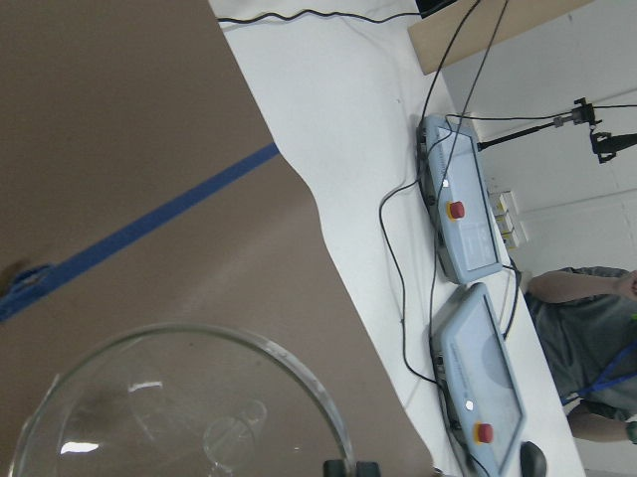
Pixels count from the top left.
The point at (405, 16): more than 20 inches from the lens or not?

Yes

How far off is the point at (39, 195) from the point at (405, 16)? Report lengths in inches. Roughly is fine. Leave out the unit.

32

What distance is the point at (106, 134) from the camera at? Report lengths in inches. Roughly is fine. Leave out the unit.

11

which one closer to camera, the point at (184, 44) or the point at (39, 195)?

point at (39, 195)

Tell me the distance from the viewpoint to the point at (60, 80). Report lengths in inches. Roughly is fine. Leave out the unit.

11

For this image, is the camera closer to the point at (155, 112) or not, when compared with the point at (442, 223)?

Yes

